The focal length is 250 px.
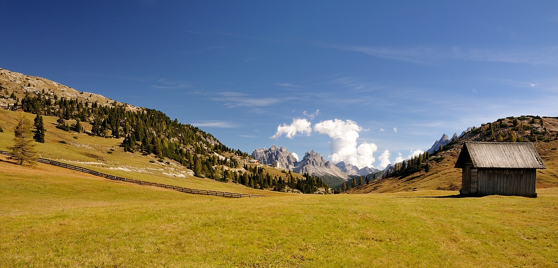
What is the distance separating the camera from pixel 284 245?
19.4 metres

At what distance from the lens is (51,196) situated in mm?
40938

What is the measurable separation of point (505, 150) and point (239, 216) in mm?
54630

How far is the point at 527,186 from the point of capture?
1829 inches

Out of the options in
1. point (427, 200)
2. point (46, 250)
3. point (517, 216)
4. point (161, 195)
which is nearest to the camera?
point (46, 250)

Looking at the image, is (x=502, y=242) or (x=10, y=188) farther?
(x=10, y=188)

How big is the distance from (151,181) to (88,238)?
59.8 metres

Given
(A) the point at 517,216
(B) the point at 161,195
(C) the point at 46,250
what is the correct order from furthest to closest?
1. (B) the point at 161,195
2. (A) the point at 517,216
3. (C) the point at 46,250

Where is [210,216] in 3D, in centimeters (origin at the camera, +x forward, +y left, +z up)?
(2567, 689, -838)

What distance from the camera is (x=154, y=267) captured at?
597 inches

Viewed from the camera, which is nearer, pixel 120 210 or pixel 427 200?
pixel 120 210

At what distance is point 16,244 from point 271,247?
17556mm

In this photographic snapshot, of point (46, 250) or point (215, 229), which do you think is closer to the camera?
point (46, 250)

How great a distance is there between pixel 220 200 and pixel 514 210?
129 feet

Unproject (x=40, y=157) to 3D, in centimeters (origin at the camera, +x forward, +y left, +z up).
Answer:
(7731, 7255, -727)

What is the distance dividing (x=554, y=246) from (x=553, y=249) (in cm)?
75

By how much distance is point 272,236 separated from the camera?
21.0 meters

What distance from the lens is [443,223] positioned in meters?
24.2

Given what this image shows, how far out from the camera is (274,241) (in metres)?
20.0

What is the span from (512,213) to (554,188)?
54034 millimetres

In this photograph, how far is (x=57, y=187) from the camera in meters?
46.2

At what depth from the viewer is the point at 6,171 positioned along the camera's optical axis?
169 ft

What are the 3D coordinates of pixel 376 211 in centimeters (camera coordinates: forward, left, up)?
(2856, -1099, -872)
